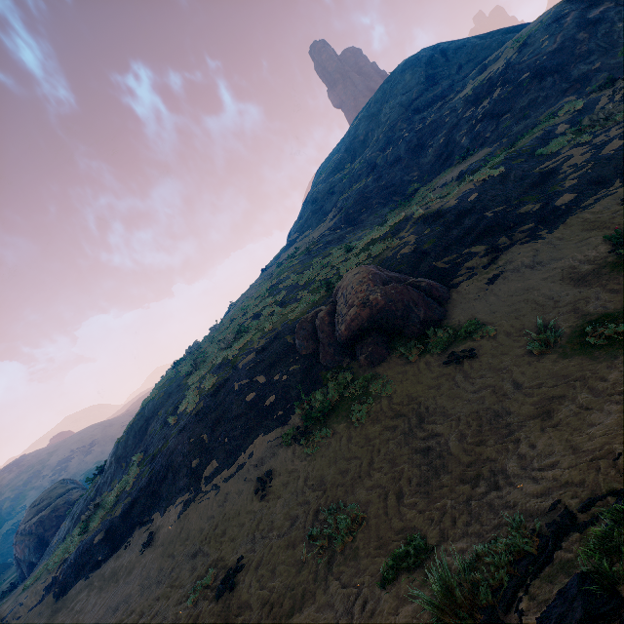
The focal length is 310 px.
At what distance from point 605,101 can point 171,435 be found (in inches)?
969

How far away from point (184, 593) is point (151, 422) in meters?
12.6

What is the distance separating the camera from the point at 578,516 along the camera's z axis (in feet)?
8.30

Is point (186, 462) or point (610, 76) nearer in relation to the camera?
point (186, 462)

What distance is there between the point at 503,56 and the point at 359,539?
35.1 meters

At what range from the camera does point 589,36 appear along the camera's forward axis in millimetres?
17719

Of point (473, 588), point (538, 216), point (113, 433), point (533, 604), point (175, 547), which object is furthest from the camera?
point (113, 433)

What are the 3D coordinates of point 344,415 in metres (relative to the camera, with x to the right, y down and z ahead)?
(0.91, 2.88, 8.66)

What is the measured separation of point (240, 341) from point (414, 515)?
42.2 ft

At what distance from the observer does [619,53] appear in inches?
623

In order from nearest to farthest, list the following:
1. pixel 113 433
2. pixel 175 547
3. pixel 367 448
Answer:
pixel 367 448
pixel 175 547
pixel 113 433

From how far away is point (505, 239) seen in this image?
35.4ft

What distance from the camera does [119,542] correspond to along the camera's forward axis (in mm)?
12156

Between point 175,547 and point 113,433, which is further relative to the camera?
point 113,433

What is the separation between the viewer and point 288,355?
509 inches

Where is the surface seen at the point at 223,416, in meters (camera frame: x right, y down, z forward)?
(-3.49, 4.15, 12.34)

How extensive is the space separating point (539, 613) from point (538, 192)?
13.6 meters

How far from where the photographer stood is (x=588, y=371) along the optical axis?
15.1ft

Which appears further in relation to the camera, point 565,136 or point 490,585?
point 565,136

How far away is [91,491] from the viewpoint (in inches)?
746

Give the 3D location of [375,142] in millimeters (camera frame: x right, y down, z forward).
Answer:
(6959, -18434, 34000)

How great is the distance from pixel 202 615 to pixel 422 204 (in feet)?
59.9

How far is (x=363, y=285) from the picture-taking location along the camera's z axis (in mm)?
10641
